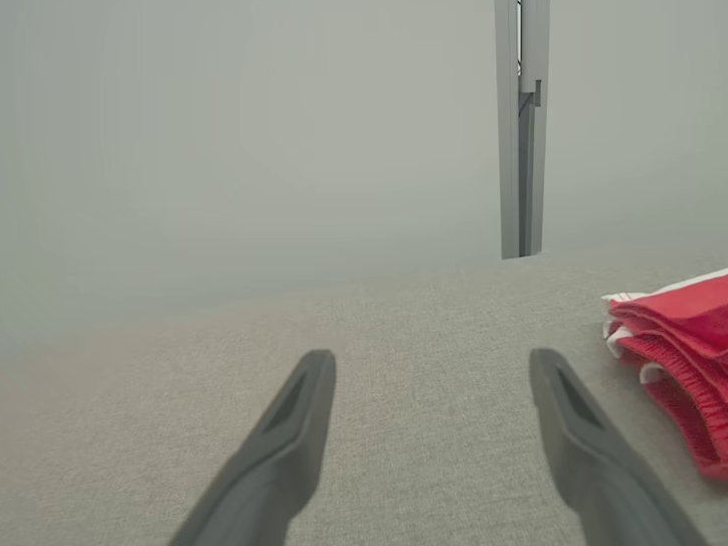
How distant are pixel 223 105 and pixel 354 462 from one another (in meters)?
0.588

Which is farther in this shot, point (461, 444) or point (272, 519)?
point (461, 444)

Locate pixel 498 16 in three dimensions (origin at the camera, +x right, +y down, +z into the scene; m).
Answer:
(0.180, -0.340, 0.663)

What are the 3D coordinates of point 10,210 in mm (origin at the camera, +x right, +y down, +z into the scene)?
(-489, -84, 762)

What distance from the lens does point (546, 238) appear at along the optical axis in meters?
0.784

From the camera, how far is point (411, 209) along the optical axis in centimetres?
76.4

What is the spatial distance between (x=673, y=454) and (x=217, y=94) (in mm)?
679

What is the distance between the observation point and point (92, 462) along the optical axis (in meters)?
0.293

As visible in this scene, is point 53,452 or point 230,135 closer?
point 53,452

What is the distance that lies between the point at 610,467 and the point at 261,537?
52mm

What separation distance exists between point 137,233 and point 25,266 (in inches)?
6.94

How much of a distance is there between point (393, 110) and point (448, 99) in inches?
3.07

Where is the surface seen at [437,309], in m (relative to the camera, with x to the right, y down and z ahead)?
(0.059, 0.030, 0.388)

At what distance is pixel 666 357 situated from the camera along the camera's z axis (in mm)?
206

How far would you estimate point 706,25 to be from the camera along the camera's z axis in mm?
648

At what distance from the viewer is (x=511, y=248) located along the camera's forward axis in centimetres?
78.6

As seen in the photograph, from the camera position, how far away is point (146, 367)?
1.282 ft

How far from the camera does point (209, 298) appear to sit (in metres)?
0.813

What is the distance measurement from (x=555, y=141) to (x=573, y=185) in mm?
76

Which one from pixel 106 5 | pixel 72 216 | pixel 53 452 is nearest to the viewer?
pixel 53 452

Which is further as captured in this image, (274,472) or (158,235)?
(158,235)

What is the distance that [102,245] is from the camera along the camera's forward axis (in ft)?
2.569

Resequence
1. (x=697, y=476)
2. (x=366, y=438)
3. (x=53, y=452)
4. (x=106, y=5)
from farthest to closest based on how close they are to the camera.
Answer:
(x=106, y=5), (x=53, y=452), (x=366, y=438), (x=697, y=476)
